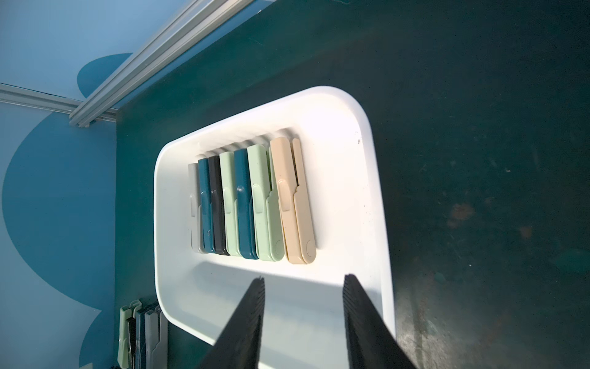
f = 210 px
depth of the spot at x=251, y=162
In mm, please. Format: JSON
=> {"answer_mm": 265}
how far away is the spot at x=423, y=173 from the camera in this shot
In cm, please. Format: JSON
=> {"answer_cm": 19.9}
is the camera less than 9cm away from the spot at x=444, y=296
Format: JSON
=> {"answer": false}
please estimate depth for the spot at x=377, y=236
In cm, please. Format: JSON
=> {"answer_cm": 15.5}
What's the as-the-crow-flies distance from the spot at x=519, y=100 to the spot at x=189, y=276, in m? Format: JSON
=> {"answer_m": 0.455}
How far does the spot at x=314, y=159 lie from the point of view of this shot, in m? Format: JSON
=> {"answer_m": 0.258}
